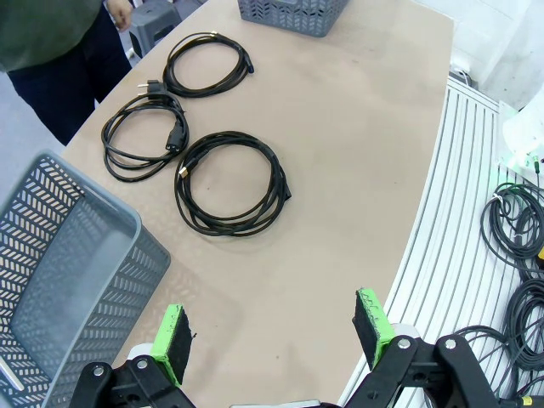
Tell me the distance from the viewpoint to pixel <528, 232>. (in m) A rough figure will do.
Roughly 0.54 m.
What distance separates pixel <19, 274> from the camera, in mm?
Roughly 360 mm.
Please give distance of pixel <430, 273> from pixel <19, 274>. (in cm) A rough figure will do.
Roughly 73 cm.
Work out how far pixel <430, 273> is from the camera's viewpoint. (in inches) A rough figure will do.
Roughly 21 in.
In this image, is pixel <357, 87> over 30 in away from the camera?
No.
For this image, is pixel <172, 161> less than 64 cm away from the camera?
Yes.
